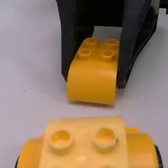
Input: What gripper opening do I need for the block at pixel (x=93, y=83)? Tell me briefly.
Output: That'd be about 3.1 centimetres.
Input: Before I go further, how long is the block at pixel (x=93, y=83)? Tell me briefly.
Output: My estimate is 4.8 centimetres.
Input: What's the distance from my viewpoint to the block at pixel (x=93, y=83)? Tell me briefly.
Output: Maybe 14.8 centimetres.
